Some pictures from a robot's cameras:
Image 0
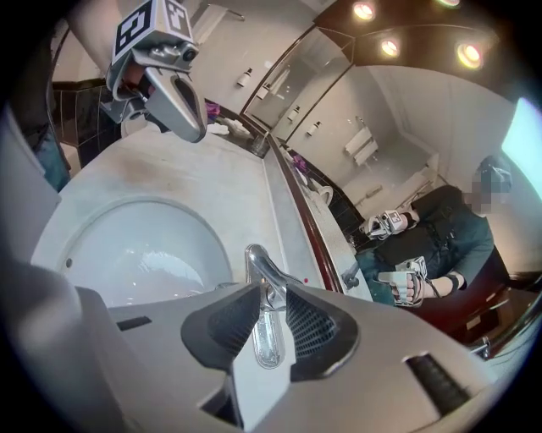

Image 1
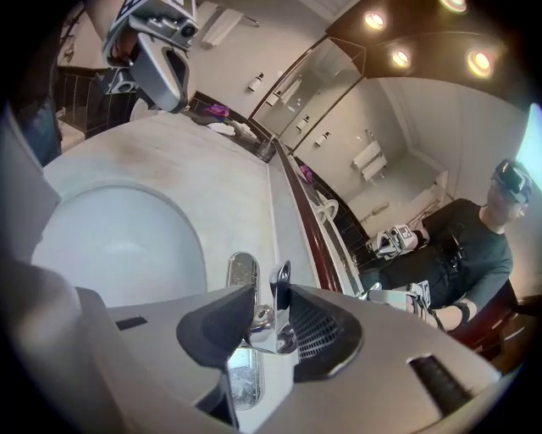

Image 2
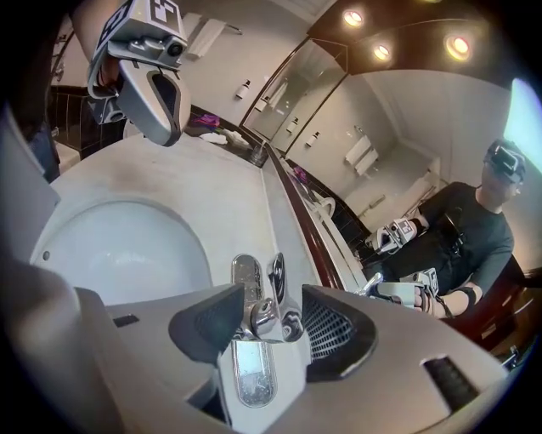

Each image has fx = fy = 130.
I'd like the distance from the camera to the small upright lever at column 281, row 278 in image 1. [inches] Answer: It's roughly 4.1 inches from the lens.
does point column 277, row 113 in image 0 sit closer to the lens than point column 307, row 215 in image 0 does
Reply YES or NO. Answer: NO
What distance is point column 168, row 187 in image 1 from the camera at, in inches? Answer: Around 9.3 inches.
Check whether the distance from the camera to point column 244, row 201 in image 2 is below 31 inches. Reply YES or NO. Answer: YES
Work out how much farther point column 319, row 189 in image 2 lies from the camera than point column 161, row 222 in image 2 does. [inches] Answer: by 54.3 inches
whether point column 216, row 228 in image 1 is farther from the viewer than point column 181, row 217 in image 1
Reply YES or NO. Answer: YES
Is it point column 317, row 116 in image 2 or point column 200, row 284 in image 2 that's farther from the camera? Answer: It's point column 317, row 116 in image 2.
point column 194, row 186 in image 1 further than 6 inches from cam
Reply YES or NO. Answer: YES
